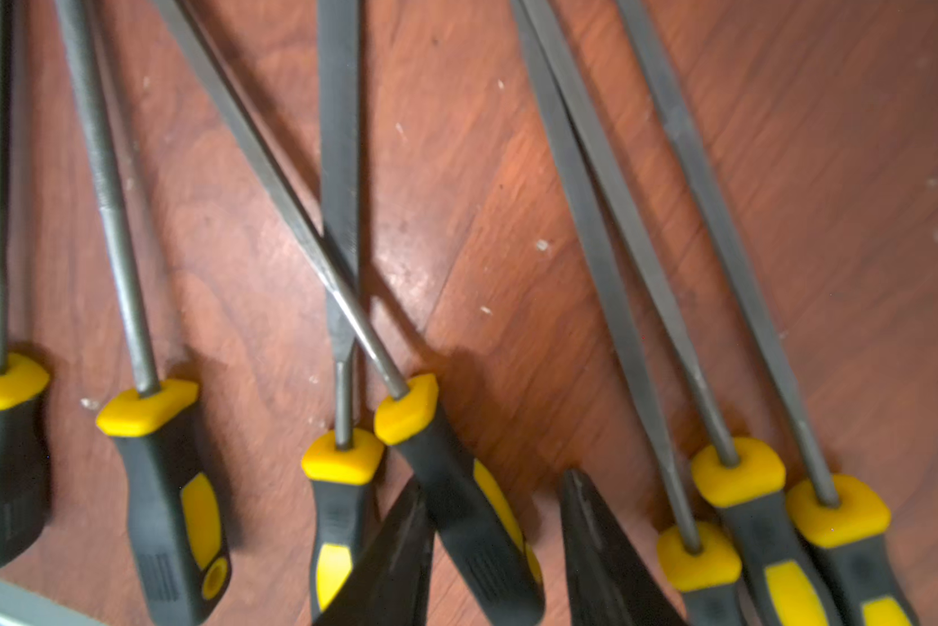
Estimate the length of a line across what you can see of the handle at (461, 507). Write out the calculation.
Real size ≈ 1.6 cm
Endpoints: (435, 523), (498, 486)
Size in the image = √((498 - 435)² + (523 - 486)²) = 73 px
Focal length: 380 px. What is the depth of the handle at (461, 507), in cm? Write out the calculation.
Distance from the camera = focal length · real size / size in the image = 380 · 1.6 / 73 = 8.3 cm
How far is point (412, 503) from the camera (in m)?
0.081
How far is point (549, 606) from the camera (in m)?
0.108
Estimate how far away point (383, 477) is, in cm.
9.8
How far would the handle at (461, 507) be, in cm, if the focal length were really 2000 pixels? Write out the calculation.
Distance from the camera = focal length · real size / size in the image = 2000 · 1.6 / 73 = 43.8 cm
